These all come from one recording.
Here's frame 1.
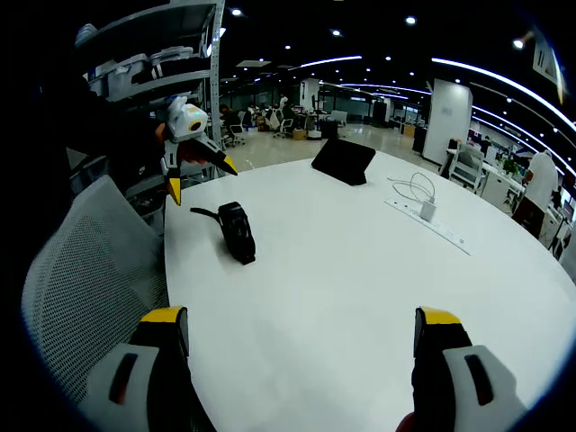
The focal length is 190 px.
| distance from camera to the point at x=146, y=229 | 12.8 inches |
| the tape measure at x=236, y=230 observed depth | 11.9 inches |
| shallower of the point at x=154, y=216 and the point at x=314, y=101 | the point at x=154, y=216 |
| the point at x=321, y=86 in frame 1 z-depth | 206.7 inches |
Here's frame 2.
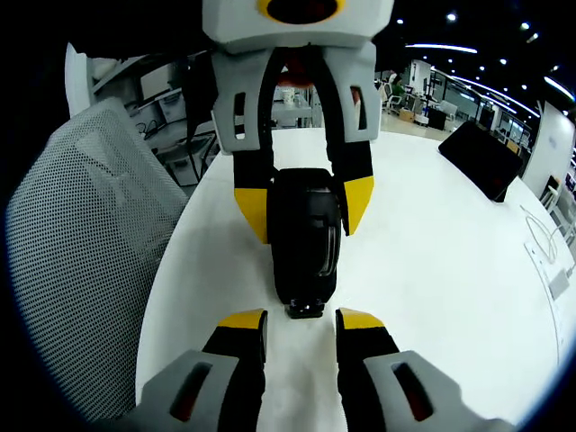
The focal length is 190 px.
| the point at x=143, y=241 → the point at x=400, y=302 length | 10.9 inches |
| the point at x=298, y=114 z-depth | 32.7 inches |
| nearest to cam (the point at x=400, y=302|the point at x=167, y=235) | the point at x=400, y=302 |
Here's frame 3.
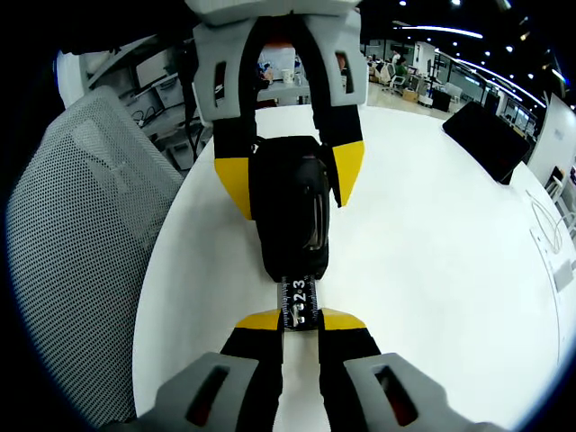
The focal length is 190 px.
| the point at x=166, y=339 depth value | 4.1 inches |
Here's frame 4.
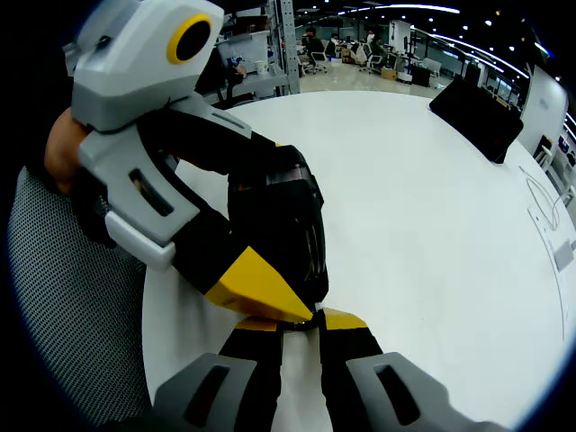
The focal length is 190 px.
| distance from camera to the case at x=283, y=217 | 3.0 inches |
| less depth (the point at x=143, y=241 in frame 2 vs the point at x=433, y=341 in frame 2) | the point at x=433, y=341 in frame 2 |
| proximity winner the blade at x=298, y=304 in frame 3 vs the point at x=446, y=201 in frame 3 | the blade at x=298, y=304 in frame 3 |
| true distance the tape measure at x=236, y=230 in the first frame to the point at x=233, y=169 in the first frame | 6.2 inches |
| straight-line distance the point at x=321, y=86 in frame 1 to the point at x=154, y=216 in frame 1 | 250.2 inches |
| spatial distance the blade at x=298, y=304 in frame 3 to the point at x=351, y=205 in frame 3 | 4.4 inches |
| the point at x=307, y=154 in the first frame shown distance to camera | 133.3 inches |
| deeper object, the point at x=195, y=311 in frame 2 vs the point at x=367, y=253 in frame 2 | the point at x=367, y=253 in frame 2 |
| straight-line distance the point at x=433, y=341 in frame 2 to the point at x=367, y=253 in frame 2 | 4.3 inches |
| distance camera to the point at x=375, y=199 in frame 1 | 20.8 inches |
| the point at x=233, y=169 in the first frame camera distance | 15.3 inches |
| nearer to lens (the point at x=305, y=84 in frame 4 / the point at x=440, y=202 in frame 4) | the point at x=440, y=202 in frame 4 |
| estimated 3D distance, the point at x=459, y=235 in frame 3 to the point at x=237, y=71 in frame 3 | 9.5 inches |
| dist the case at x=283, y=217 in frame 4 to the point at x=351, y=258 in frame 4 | 3.4 inches |
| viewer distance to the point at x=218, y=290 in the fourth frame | 2.5 inches |
